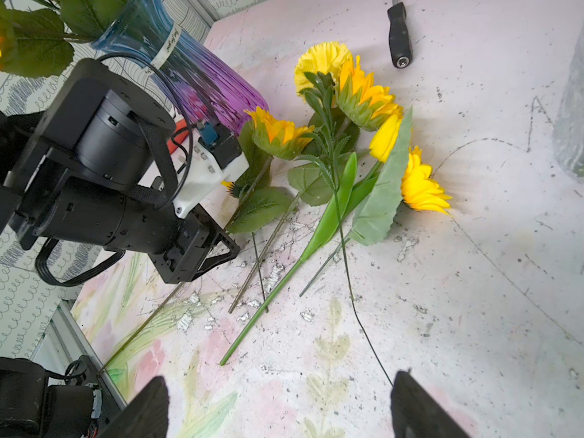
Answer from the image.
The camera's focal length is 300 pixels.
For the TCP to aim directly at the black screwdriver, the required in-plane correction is 137 mm right and 114 mm up.
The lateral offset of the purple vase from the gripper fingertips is 80 mm left.
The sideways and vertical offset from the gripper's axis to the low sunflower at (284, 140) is 6 mm right and 20 mm up.
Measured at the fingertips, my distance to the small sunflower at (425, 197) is 197 mm.
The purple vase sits 382 mm from the camera.
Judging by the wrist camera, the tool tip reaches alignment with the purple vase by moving up.
